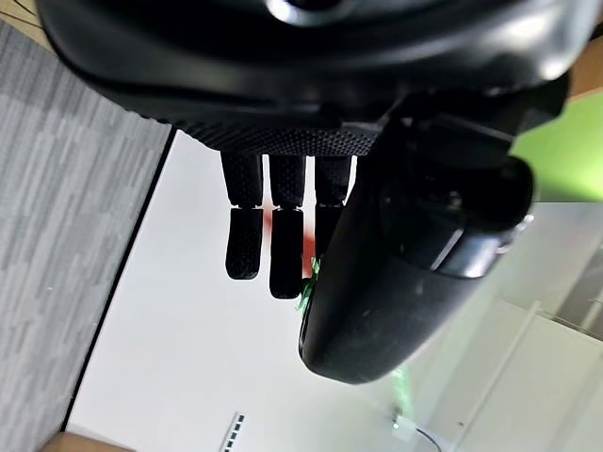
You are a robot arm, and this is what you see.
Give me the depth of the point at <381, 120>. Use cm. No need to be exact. Estimated at 5 centimeters.
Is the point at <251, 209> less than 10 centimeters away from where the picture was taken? No
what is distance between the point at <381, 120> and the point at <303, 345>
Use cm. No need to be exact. The distance is about 8 centimeters.
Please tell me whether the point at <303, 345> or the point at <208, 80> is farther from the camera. the point at <303, 345>
